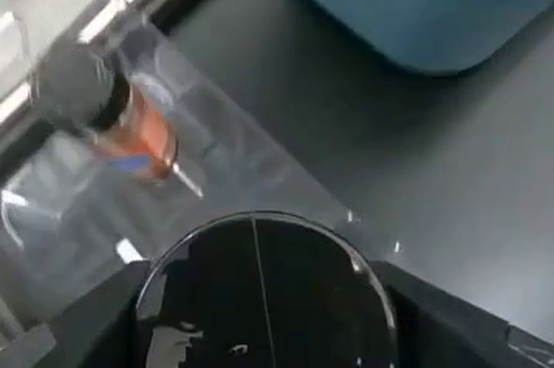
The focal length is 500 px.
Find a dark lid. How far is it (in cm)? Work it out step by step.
Location: (263, 354)
Endpoints: (135, 340), (395, 340)
Span in the image = 395 - 135 = 260 px
Real span ≈ 4.4 cm
Depth = focal length × real span / span in the image = 500 × 4.4 / 260 = 8.5 cm
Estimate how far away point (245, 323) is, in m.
0.087
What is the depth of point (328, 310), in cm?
8.6
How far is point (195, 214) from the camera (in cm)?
31.7
